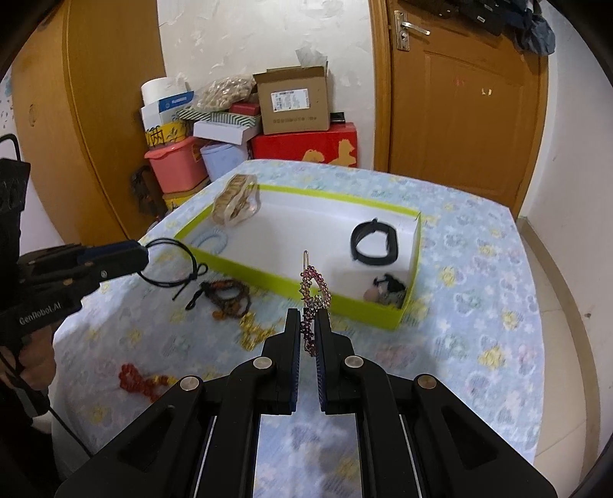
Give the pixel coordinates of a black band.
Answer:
[373, 243]

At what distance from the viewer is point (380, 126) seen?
0.832 m

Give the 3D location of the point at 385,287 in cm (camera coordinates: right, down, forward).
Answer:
(7.7, 3.0, 21.6)

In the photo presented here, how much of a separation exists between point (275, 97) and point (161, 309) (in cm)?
77.6

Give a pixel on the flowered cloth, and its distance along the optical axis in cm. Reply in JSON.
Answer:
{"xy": [479, 291], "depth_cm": 20.5}

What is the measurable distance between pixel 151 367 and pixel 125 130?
36.79 inches

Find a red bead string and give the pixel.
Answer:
(140,379)

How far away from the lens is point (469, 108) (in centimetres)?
65.7

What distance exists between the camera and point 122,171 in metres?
0.657

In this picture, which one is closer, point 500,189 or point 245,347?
point 245,347

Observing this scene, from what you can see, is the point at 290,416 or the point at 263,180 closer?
the point at 290,416

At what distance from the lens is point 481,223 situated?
28.7 centimetres

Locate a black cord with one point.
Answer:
(169, 263)

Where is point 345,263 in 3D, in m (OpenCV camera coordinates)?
(0.043, 0.007, 0.254)

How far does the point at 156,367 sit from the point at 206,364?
58 millimetres

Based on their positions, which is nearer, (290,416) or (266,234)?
(290,416)

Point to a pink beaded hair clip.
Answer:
[312,294]

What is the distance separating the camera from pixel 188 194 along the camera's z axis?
0.845m

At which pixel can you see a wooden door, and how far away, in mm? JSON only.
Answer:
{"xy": [464, 115], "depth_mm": 688}

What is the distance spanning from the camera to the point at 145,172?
2.485 ft

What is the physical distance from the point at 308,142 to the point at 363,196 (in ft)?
1.785

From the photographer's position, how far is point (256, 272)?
0.219 m

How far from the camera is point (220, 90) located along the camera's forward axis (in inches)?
24.43
